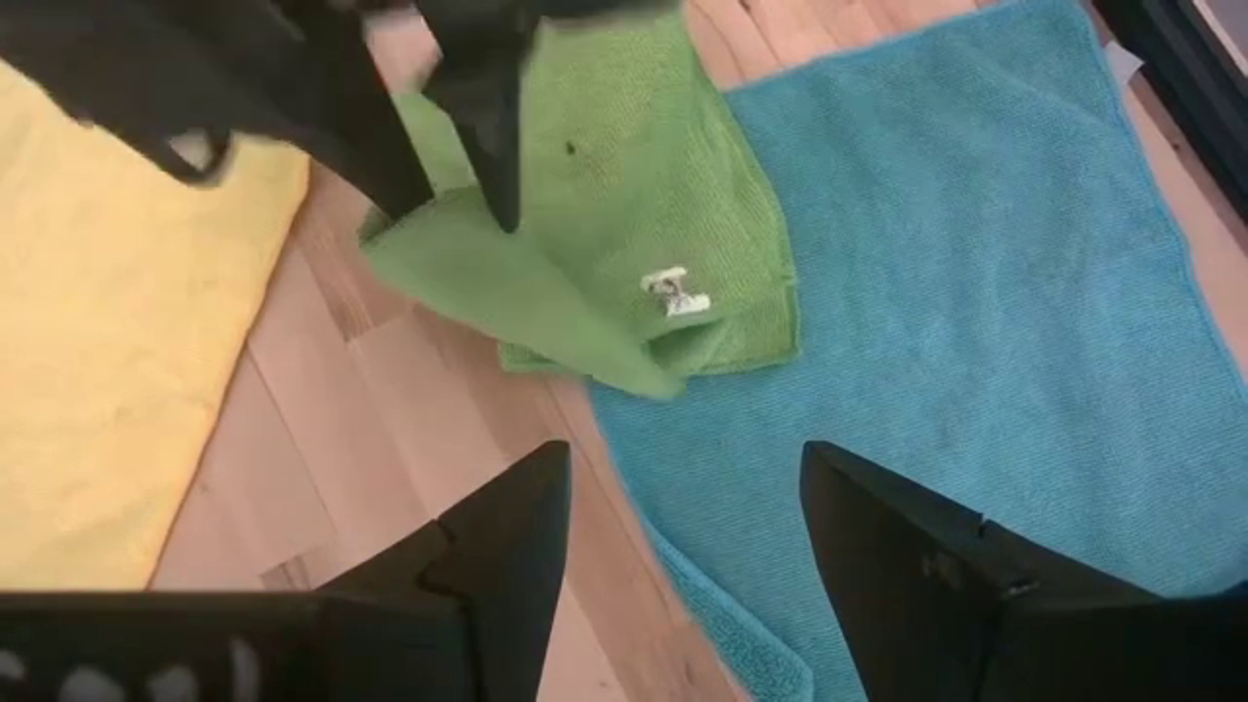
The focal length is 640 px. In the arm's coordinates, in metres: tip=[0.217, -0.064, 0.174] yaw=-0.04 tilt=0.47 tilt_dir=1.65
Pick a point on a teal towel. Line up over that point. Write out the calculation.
Teal towel: at (956, 293)
Going straight down, the gripper lands at: (673, 438)
Offset right in the image ≈ 0.132 m
Offset up in the image ≈ 0.067 m
Image right, in the arm's axes = (cos(yaw), sin(yaw)) = (cos(-0.04), sin(-0.04)) = (0.999, -0.040)
Image up, in the arm's axes = (-sin(yaw), cos(yaw)) = (0.040, 0.999)
Move = offset right · image right + offset up · image up = 0.132 · (0.999, -0.040) + 0.067 · (0.040, 0.999) = (0.135, 0.062) m
New position = tip + move = (0.217, -0.064) + (0.135, 0.062) = (0.352, -0.002) m
Distance to move = √(0.135² + 0.062²) = 0.149 m
Lined up to begin with (within 0.02 m)? 0.149 ≥ 0.02, so no
